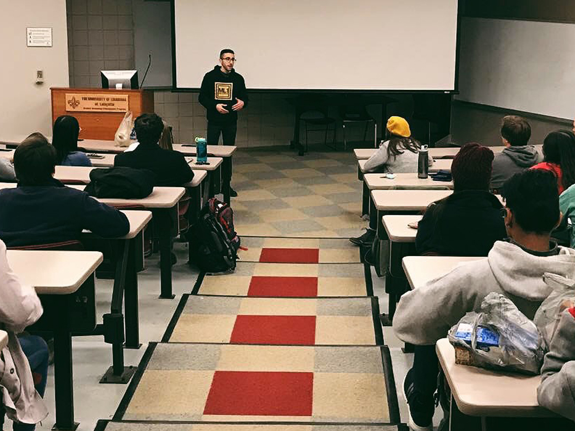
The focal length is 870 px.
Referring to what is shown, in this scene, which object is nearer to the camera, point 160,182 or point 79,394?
point 79,394

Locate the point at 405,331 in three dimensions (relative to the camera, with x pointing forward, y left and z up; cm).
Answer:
(277, -38, -37)

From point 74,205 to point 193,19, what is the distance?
6.17 metres

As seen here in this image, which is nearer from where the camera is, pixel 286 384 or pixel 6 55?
pixel 286 384

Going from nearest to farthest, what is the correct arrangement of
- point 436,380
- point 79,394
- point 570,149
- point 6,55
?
point 436,380, point 79,394, point 570,149, point 6,55

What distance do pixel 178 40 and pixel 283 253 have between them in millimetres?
3947

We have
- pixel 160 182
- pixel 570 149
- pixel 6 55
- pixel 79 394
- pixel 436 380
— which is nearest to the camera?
pixel 436 380

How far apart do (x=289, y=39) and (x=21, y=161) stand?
21.0ft

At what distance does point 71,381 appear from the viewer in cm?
351

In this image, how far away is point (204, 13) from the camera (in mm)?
9657

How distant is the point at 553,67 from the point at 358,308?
17.2ft

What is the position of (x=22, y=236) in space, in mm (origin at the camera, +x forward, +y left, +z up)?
(3779, 1147, -92)

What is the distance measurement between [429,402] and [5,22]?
7.56 metres

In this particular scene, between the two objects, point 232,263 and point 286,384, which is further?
point 232,263

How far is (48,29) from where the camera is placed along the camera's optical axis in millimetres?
9504

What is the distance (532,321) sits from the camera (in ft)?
7.93

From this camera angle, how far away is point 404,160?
6.26 m

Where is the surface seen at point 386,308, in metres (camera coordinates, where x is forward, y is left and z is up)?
(5.28, -0.60, -0.57)

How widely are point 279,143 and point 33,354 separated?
869cm

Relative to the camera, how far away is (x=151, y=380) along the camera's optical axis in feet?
13.4

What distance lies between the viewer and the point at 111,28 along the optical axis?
34.1ft

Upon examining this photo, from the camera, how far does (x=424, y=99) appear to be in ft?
37.4

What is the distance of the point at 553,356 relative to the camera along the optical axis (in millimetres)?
2105
